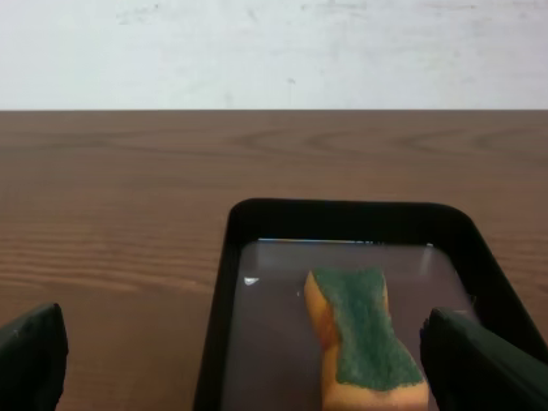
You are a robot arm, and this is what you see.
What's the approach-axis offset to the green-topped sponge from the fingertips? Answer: 8.4 cm
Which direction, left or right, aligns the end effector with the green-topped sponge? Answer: right
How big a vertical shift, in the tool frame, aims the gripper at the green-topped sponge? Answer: down 12.4 cm
